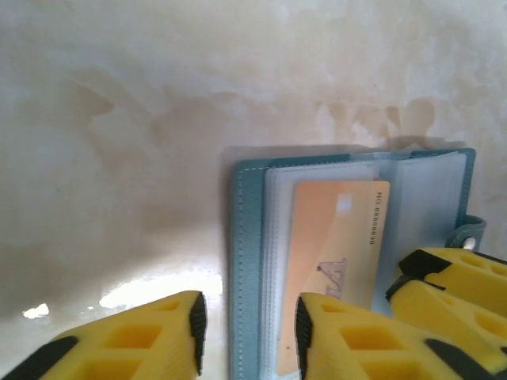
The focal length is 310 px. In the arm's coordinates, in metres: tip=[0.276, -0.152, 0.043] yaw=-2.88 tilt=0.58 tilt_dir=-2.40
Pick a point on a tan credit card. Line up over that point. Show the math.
Tan credit card: at (338, 215)
Spot straight below the gripper: (209, 267)
Error right in the image: about 0.054 m
Error up in the image: about 0.016 m
Image right, in the arm's axes = (cos(yaw), sin(yaw)) = (cos(-2.88), sin(-2.88)) = (-0.966, -0.259)
Image up, in the arm's axes = (-sin(yaw), cos(yaw)) = (0.259, -0.966)
Move = error right * image right + error up * image up = 0.054 * (-0.966, -0.259) + 0.016 * (0.259, -0.966) = (-0.048, -0.029) m
New position = tip + move = (0.276, -0.152) + (-0.048, -0.029) = (0.228, -0.181) m
Distance to move = sqrt((-0.048)^2 + (-0.029)^2) = 0.056 m
Lined up before the move (within 0.02 m)? 0.056 >= 0.02, so no
